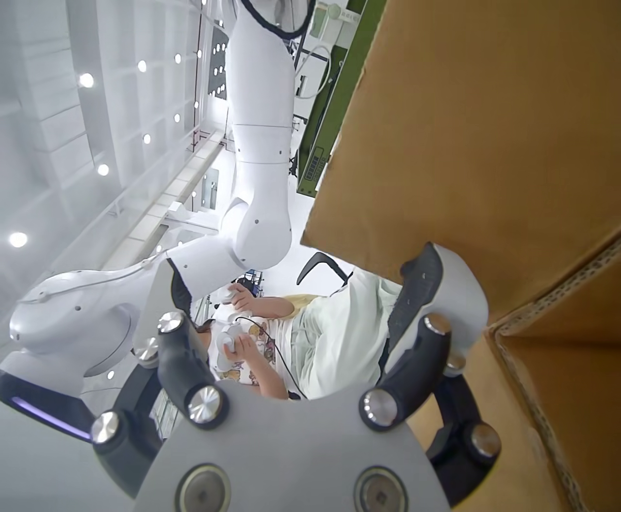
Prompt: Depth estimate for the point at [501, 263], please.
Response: roughly 10.4 cm

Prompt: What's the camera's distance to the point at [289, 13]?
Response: roughly 22.3 cm

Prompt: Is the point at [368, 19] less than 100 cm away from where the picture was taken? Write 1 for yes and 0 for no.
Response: 1

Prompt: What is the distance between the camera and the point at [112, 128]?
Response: roughly 427.9 cm

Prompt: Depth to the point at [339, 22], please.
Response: roughly 52.7 cm

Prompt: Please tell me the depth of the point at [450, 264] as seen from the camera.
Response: roughly 8.3 cm

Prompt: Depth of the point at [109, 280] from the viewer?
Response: roughly 30.2 cm

